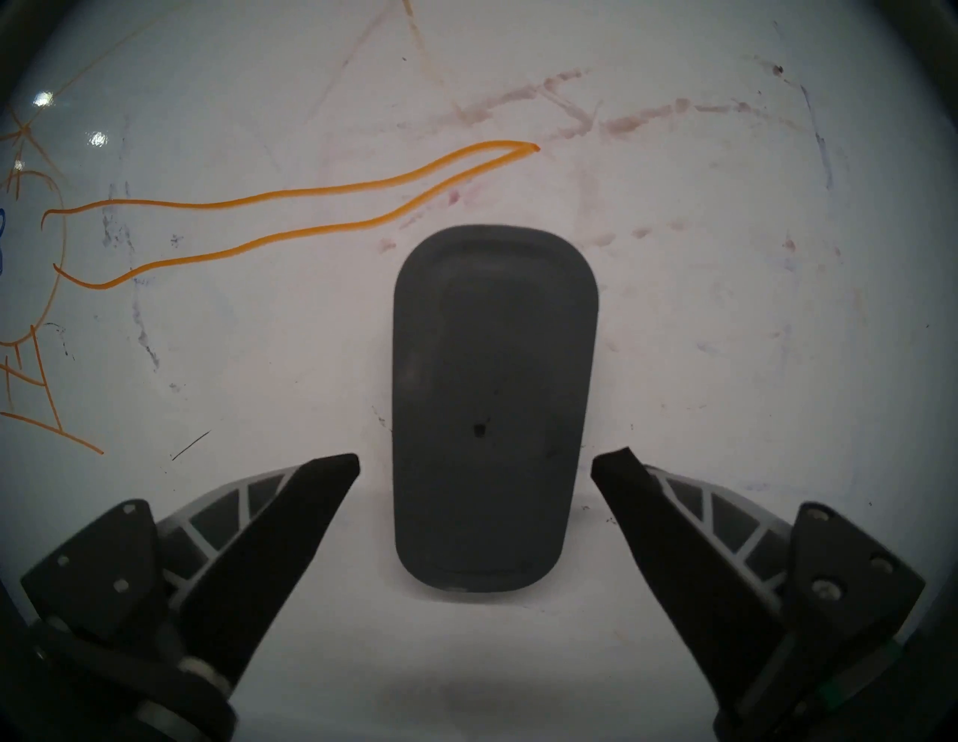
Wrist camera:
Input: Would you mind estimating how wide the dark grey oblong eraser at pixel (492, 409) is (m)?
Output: 0.06 m
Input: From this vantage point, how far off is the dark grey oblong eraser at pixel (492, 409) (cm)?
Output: 11 cm
